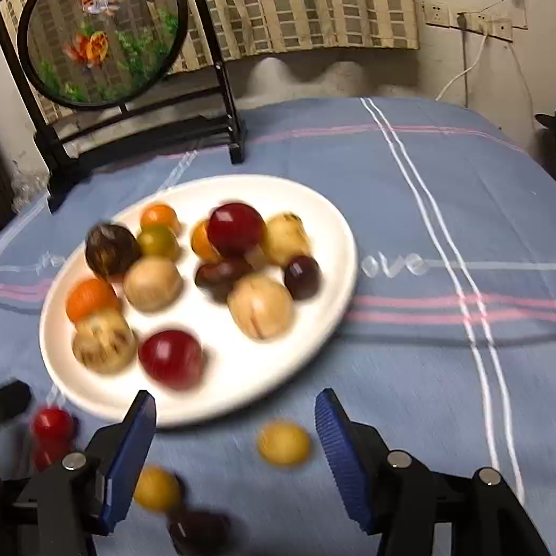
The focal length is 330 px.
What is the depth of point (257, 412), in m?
0.185
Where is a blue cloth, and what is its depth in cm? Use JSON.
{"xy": [471, 243], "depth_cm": 21.5}
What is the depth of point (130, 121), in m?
1.052
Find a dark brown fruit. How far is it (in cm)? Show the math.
Position in the image: (302, 276)
Edge pixels: (302, 255), (302, 299)
Size in the image = 299 - 255 = 44 px
Real size ≈ 2.9 cm
Distance = focal length * real size / size in the image = 330 * 2.9 / 44 = 21.8 cm
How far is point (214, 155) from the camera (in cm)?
46.6
